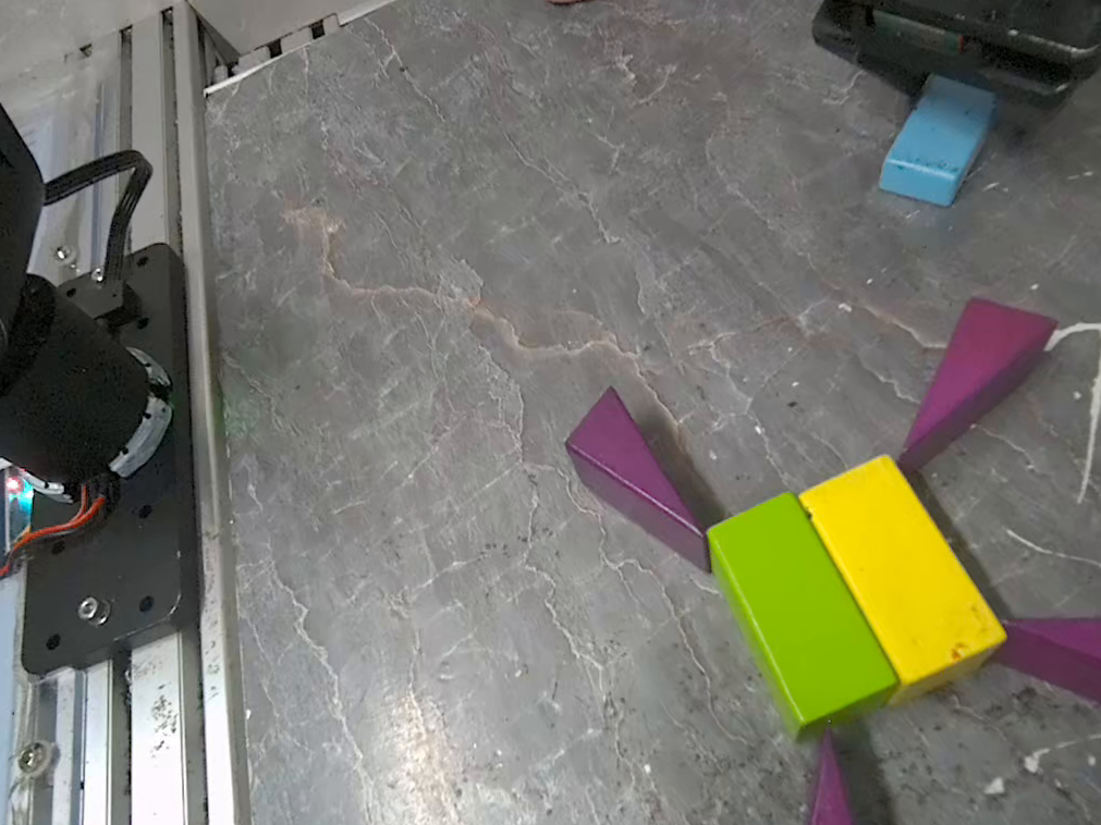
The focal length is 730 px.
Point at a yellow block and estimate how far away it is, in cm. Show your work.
Location: (910, 585)
Edges: (854, 596), (952, 552)
Apparent size = sqrt((952 - 854)^2 + (596 - 552)^2) = 107 px
Real size ≈ 3.0 cm
Distance = focal length * real size / apparent size = 730 * 3.0 / 107 = 20.5 cm
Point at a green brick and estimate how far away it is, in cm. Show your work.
Location: (831, 675)
Edges: (750, 511), (850, 716)
Apparent size = sqrt((850 - 750)^2 + (716 - 511)^2) = 228 px
Real size ≈ 6.1 cm
Distance = focal length * real size / apparent size = 730 * 6.1 / 228 = 19.5 cm
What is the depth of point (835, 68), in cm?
32.9
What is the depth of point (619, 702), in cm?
23.7
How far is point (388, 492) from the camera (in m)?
0.289
